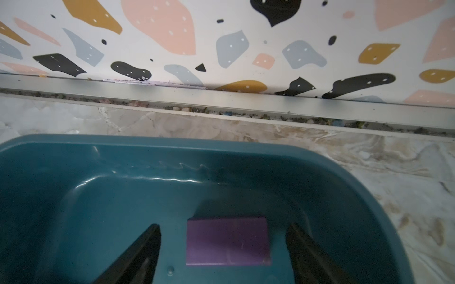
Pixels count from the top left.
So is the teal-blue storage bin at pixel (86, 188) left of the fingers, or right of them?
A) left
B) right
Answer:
A)
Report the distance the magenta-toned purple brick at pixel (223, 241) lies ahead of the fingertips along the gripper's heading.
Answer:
1.2 cm.
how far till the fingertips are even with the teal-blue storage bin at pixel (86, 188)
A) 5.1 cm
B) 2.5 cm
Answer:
A)
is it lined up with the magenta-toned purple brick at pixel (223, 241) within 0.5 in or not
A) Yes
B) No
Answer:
B)
